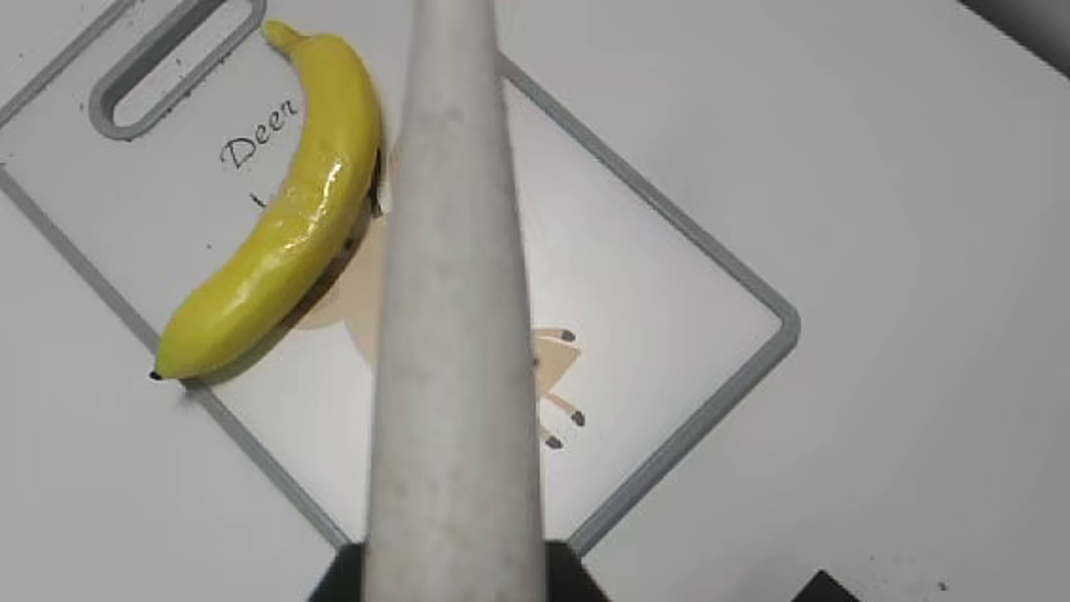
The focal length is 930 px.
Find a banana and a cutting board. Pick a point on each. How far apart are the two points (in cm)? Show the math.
Banana: pixel (302, 231), depth ≈ 41.9 cm
Cutting board: pixel (146, 150), depth ≈ 47.2 cm
Offset across the image ≈ 10.1 cm
Depth offset = 47.2 − 41.9 = 5.3 cm
Distance = √(offset across the image² + depth offset²) = √(10.1² + 5.3²) = 11.4 cm
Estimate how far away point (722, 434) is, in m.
0.415
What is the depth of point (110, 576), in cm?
44.5
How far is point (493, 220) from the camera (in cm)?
10.5
